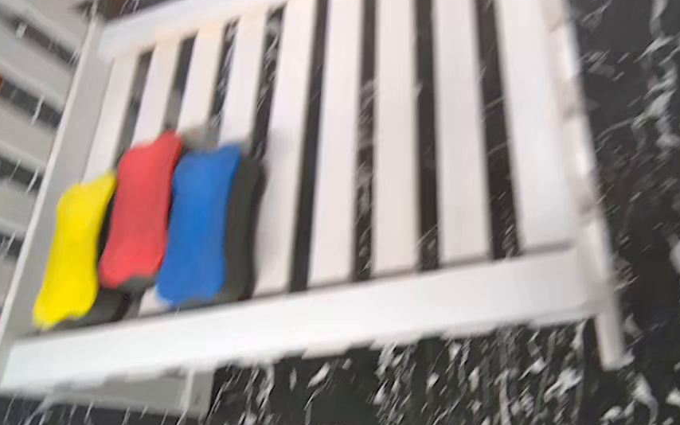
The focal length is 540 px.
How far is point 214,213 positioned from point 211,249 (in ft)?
0.05

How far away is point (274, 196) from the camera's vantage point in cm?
27.4

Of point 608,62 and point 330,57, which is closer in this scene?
point 330,57

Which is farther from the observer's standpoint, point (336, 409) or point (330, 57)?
point (336, 409)

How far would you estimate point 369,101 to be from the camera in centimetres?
29.0

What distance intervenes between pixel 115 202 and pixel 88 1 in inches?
21.42

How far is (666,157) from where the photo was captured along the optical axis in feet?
0.99

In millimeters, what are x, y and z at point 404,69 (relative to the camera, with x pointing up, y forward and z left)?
(66, 263, -33)

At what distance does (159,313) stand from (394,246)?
0.384 feet

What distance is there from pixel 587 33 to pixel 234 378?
0.35m

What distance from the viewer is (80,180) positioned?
0.35 meters

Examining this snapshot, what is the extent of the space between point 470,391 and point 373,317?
14.2 centimetres

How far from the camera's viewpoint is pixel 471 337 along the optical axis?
0.33 metres

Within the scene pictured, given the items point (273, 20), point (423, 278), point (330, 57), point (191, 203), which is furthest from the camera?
point (273, 20)

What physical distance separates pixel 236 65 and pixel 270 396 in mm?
208

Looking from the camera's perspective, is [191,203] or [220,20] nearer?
[191,203]

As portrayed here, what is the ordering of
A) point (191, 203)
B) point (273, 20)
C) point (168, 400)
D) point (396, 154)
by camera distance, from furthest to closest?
point (168, 400), point (273, 20), point (191, 203), point (396, 154)

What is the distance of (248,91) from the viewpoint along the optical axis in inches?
12.24

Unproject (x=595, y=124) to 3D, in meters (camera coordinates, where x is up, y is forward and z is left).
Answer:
(0.056, 0.335, -0.173)

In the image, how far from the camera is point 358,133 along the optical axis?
0.27 m

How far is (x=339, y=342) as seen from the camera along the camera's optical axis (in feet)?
0.71

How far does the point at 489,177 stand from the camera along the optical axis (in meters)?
0.22

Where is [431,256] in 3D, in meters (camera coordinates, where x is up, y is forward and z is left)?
(-0.018, 0.226, -0.040)
